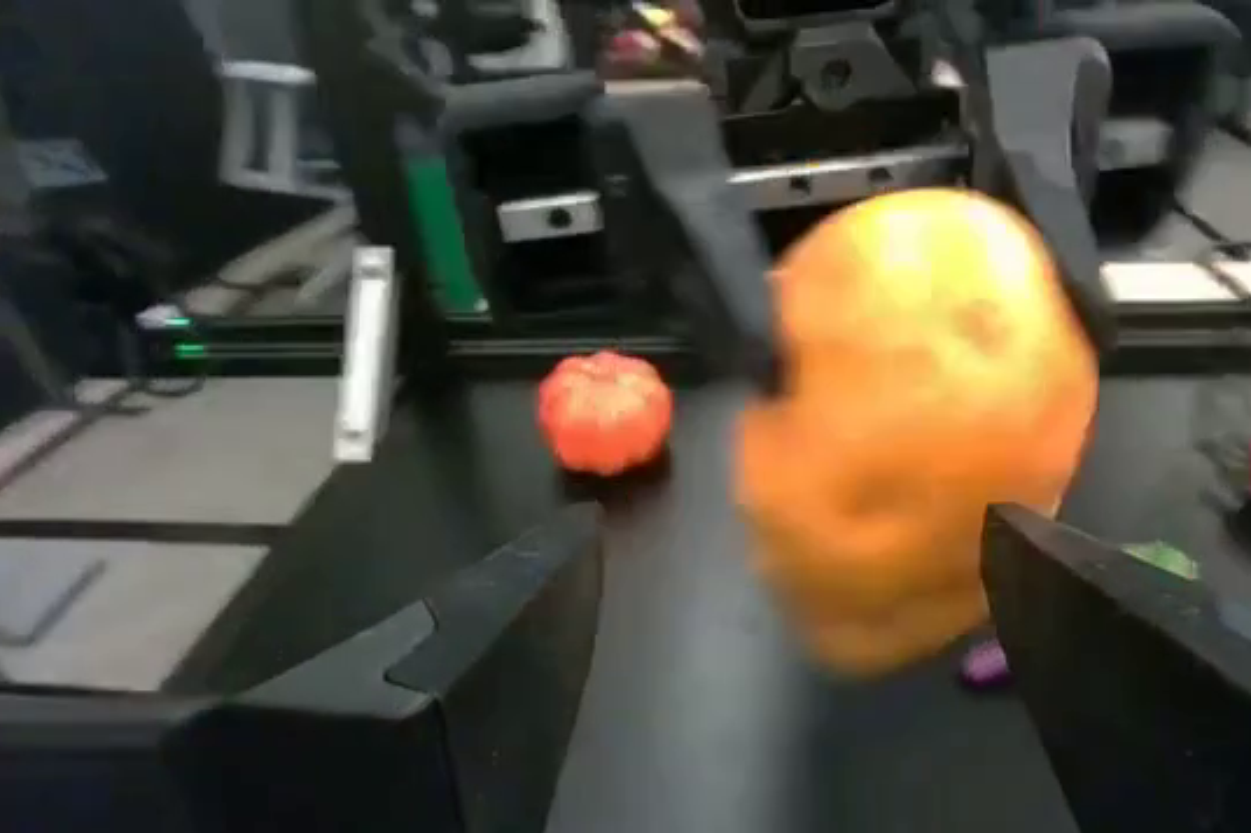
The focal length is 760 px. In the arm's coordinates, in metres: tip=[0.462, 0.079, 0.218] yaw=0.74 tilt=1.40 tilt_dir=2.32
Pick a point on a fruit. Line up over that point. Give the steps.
Fruit: pixel (920, 444)
Spot straight below the gripper: below the picture
Gap right in the picture ~ 0.016 m
Gap up in the picture ~ 0.010 m
Picture right, in the arm's axes = (cos(yaw), sin(yaw)) = (cos(0.74), sin(0.74)) = (0.738, 0.674)
Picture up, in the arm's axes = (-sin(yaw), cos(yaw)) = (-0.674, 0.738)
Move = gap right * picture right + gap up * picture up = 0.016 * (0.738, 0.674) + 0.010 * (-0.674, 0.738) = (0.005, 0.018) m
New position = tip + move = (0.462, 0.079) + (0.005, 0.018) = (0.467, 0.097) m
Length of the move = sqrt(0.005**2 + 0.018**2) = 0.019 m
Already lined up (within 0.02 m)? 0.019 < 0.02, so yes
